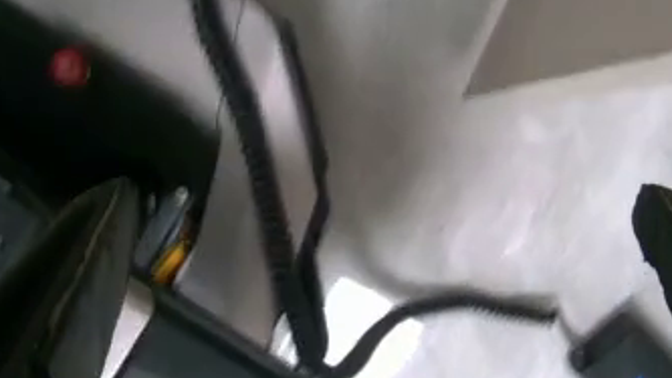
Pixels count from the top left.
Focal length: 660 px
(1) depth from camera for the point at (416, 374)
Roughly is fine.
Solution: 78 cm
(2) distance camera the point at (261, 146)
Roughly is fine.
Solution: 52 cm
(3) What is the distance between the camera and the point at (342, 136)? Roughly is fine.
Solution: 74 cm
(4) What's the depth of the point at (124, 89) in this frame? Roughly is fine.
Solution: 52 cm
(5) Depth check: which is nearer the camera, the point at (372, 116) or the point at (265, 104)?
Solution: The point at (265, 104)
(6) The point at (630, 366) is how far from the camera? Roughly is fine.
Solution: 73 cm
